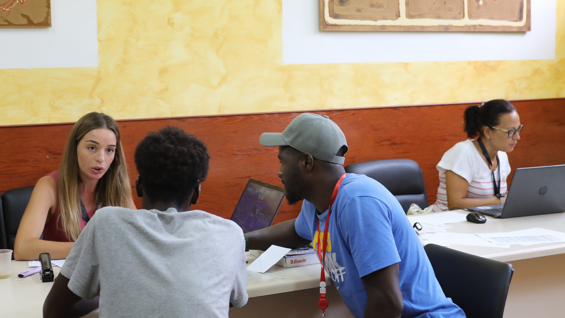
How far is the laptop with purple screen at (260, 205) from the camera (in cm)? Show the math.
Opposite edges: (267, 183), (244, 232)
Physical size across the view ≈ 20.7 cm
Size in pixels = √((267 - 244)² + (232 - 183)²) = 54 px
Focal length ≈ 570 px
Distance = focal length · physical size / size in pixels = 570 · 20.7 / 54 = 218.5 cm
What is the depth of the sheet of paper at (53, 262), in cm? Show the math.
Opposite edges: (28, 264), (64, 263)
Physical size across the view ≈ 12.5 cm
Size in pixels = √((64 - 28)² + (264 - 263)²) = 36 px
Distance = focal length · physical size / size in pixels = 570 · 12.5 / 36 = 197.9 cm
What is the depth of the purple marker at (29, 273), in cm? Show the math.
Opposite edges: (18, 276), (41, 268)
Physical size across the view ≈ 8.1 cm
Size in pixels = √((41 - 18)² + (276 - 268)²) = 24 px
Distance = focal length · physical size / size in pixels = 570 · 8.1 / 24 = 192.4 cm
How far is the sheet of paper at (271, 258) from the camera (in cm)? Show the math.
Opposite edges: (247, 269), (289, 249)
Physical size across the view ≈ 16.2 cm
Size in pixels = √((289 - 247)² + (269 - 249)²) = 47 px
Distance = focal length · physical size / size in pixels = 570 · 16.2 / 47 = 196.5 cm
